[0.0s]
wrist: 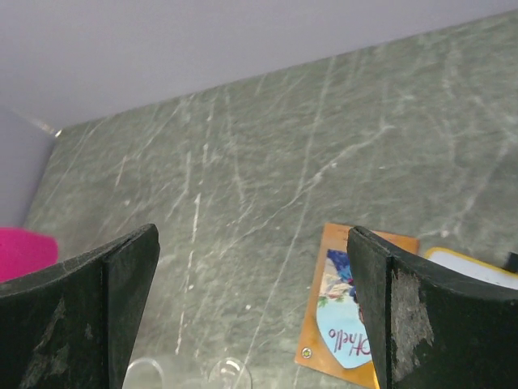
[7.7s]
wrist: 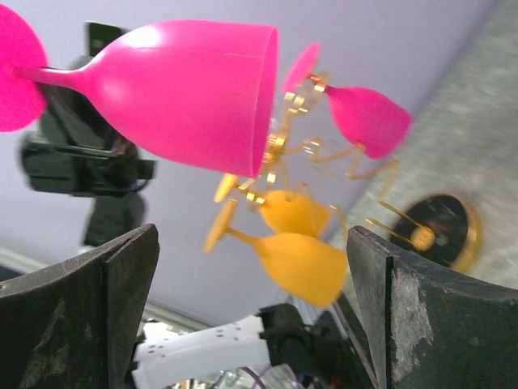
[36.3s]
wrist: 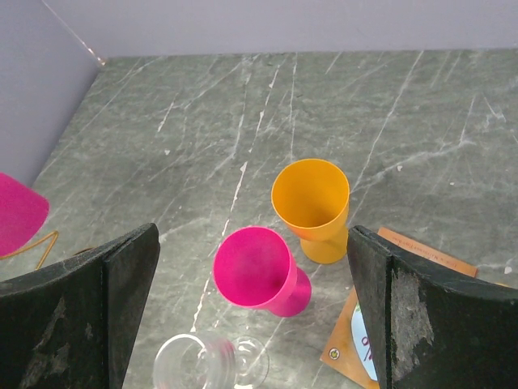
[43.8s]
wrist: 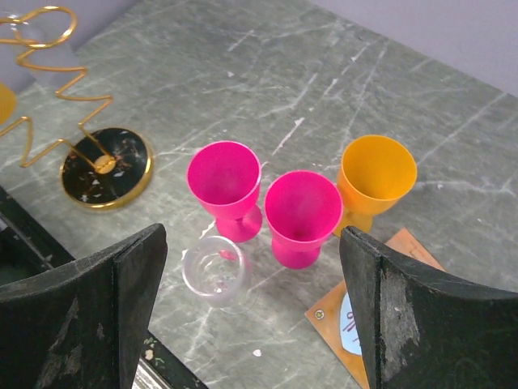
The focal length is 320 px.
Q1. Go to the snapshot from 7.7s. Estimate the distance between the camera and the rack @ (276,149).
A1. 380 millimeters

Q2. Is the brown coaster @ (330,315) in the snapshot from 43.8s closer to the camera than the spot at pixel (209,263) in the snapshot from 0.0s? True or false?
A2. true

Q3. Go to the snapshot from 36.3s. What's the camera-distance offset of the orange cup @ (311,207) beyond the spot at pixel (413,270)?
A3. 331 millimeters

